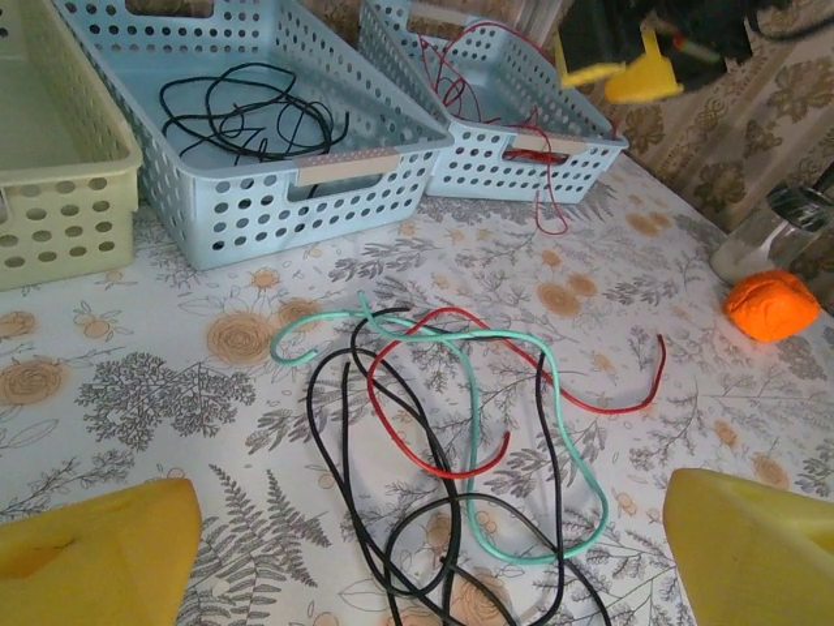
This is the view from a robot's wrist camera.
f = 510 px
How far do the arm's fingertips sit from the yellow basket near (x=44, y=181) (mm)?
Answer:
249 mm
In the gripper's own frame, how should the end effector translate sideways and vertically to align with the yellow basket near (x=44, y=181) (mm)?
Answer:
left by 180 mm, then up by 24 mm
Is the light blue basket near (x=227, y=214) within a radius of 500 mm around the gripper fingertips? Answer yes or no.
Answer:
yes
